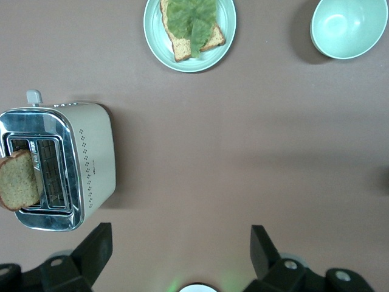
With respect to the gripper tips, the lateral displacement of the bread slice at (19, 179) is 12.6 inches to the left.
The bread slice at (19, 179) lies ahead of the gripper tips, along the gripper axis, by 10.6 inches.
